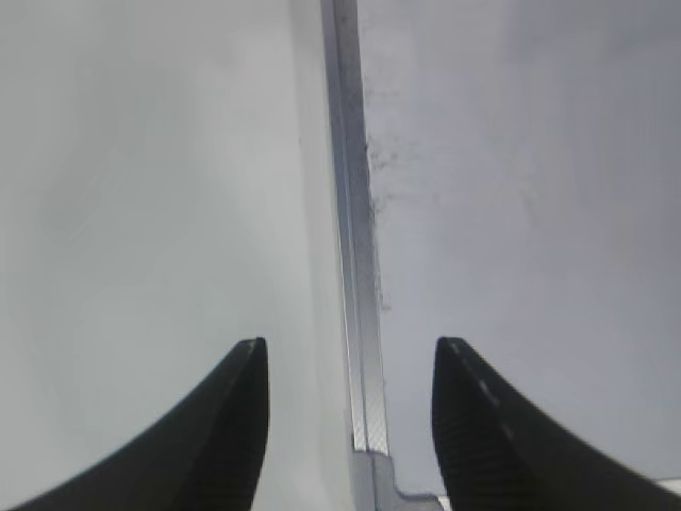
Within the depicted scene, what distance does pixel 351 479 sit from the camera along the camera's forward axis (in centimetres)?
28.8

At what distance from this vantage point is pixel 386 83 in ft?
0.919

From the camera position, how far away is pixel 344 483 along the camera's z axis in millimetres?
292

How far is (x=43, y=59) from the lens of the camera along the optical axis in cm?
28.2

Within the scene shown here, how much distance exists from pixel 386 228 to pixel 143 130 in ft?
0.465

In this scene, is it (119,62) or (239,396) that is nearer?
(239,396)

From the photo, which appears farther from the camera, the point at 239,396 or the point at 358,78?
the point at 358,78

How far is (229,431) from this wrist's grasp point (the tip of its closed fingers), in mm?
39

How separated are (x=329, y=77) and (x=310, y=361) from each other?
0.155 metres

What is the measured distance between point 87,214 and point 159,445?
24.2cm

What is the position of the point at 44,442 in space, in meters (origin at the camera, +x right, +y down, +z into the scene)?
(-0.165, 0.114, 0.294)

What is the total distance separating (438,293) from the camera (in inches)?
11.25

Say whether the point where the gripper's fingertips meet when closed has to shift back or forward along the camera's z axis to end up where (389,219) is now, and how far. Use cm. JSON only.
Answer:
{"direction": "forward", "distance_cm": 16.4}

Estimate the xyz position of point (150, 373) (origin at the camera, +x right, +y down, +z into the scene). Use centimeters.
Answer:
(-10.5, 7.5, 29.2)

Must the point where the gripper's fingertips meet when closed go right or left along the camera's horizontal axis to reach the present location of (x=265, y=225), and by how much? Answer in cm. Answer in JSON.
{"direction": "left", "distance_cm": 4.4}

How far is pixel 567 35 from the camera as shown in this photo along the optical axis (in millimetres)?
279

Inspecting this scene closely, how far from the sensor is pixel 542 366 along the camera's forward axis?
0.287m

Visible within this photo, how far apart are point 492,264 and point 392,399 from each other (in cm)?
9.2

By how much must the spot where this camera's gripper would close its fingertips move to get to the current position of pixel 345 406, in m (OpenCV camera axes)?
(0.000, 0.057, 0.170)

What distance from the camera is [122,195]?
286 mm

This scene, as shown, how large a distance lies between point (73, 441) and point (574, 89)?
1.093 feet

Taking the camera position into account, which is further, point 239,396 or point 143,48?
point 143,48

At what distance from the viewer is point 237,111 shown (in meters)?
0.283

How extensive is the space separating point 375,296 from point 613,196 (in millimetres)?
139

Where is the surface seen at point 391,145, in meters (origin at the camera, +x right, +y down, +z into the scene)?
(0.027, -0.050, 0.282)
